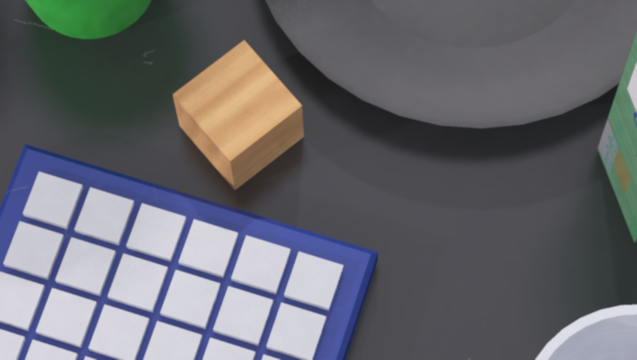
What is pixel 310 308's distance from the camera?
0.718 m

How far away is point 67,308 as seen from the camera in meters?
0.716

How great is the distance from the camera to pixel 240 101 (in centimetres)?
72.4

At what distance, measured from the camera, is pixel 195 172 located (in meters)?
0.749

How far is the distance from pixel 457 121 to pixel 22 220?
15.5cm

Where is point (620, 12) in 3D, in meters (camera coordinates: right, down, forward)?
(0.108, -0.060, 0.754)

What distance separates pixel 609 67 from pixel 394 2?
0.269 ft

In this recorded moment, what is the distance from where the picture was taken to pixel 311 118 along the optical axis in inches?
29.72

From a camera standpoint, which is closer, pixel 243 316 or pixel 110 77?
pixel 243 316

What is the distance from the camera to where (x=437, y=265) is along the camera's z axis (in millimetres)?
737

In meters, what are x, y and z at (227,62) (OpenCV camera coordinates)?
(-0.031, -0.041, 0.728)

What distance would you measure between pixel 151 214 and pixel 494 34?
0.141 m

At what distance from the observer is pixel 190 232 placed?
0.724 meters

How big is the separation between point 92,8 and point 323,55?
83 mm

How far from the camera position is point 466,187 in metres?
0.746

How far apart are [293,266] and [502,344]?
0.077 m

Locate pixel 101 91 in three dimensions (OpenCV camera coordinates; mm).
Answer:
(-78, -32, 759)

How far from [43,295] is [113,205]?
0.039 metres

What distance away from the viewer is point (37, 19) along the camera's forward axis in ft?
2.522
